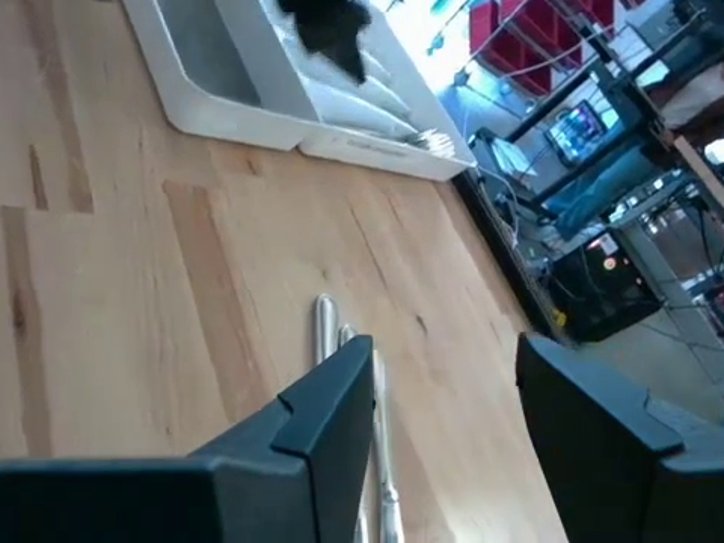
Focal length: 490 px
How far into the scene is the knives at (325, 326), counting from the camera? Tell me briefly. The knives at (325, 326) appears at a camera distance of 35.1 cm.
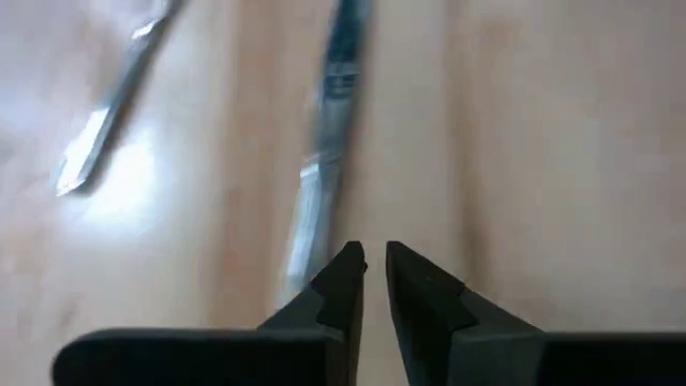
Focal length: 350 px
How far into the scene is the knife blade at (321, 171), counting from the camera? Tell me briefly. The knife blade at (321, 171) appears at a camera distance of 15.5 cm.
